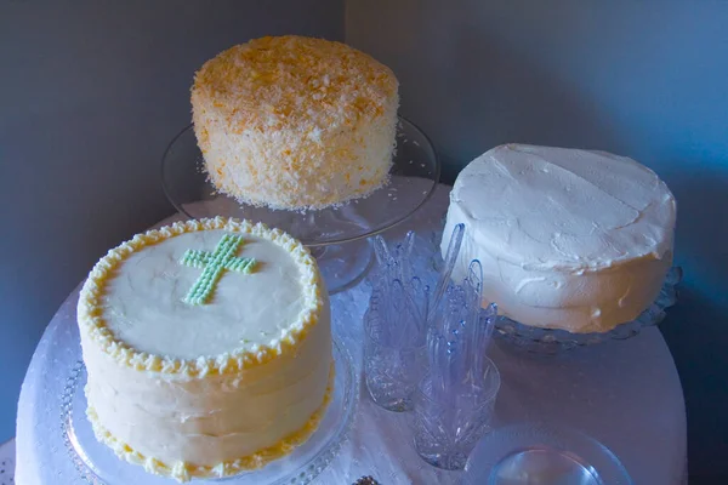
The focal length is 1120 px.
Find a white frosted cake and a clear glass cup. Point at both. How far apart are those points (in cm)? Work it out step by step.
White frosted cake: pixel (206, 347), depth ~ 93.4 cm
Clear glass cup: pixel (453, 417), depth ~ 100.5 cm
Offset in the image plane ~ 22.2 cm
Depth offset = 100.5 - 93.4 = 7.1 cm
Total distance = sqrt(offset in the image plane**2 + depth offset**2) = sqrt(22.2**2 + 7.1**2) = 23.3 cm
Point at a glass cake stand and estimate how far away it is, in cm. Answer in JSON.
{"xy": [317, 222], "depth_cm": 119.7}
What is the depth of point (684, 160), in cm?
119.9
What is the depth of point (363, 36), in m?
1.44
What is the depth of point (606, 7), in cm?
118.0
